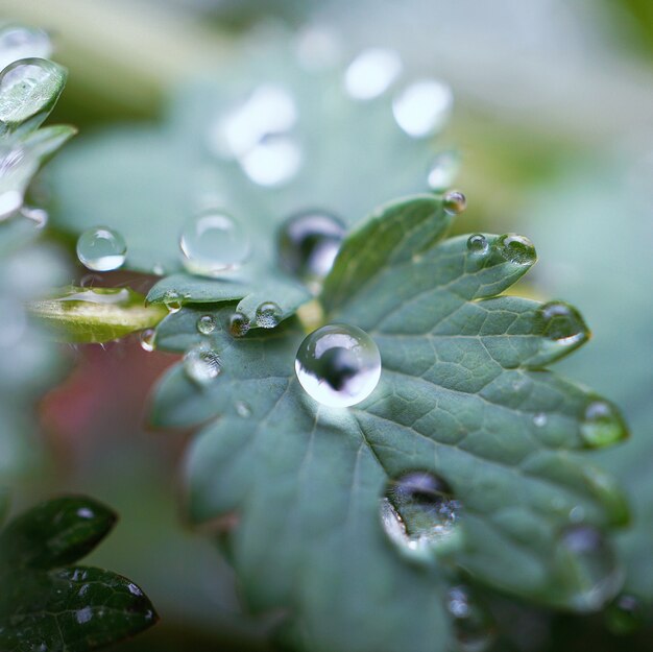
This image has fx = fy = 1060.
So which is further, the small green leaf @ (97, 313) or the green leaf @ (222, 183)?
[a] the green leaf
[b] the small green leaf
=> [a]
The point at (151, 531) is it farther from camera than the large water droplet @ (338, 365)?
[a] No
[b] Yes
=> [b]
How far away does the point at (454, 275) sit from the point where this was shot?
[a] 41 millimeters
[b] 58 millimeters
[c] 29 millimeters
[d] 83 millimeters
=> [b]
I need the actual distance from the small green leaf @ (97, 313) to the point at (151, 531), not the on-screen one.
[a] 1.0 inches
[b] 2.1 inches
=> [a]
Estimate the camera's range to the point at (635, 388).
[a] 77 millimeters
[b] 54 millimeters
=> [a]
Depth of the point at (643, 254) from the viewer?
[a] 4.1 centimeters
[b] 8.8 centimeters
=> [b]
